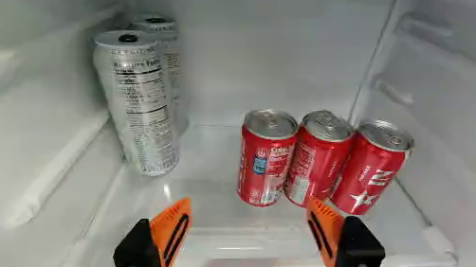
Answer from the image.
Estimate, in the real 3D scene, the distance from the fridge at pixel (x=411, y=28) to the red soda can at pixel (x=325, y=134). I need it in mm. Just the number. 228
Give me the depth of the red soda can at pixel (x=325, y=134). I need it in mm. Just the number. 221
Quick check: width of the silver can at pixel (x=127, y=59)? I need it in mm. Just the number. 61
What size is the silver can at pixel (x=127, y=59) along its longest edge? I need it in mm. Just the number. 161
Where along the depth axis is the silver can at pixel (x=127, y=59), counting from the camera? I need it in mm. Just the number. 202
